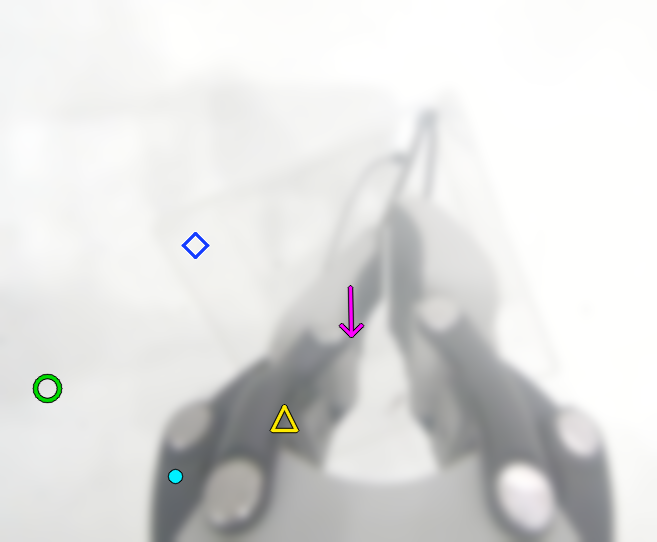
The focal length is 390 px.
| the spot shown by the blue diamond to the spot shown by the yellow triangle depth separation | 8.2 centimetres |
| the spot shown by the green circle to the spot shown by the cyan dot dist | 14.0 centimetres |
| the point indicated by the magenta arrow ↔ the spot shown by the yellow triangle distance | 2.0 centimetres |
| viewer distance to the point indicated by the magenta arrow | 8.3 centimetres |
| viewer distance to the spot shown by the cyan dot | 7.6 centimetres |
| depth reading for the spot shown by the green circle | 18.4 centimetres |
